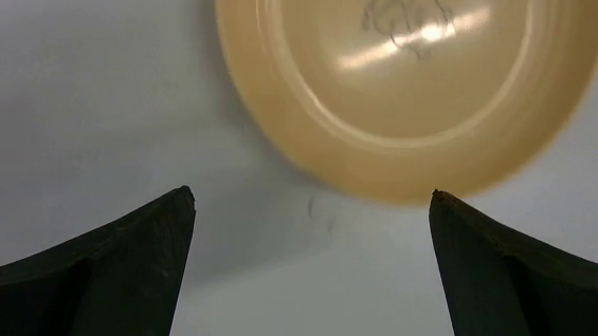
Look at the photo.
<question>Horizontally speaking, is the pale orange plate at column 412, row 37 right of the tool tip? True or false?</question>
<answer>true</answer>
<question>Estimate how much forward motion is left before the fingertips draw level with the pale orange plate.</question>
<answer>0.105 meters</answer>
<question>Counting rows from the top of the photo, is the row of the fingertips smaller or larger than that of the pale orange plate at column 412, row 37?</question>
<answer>larger</answer>
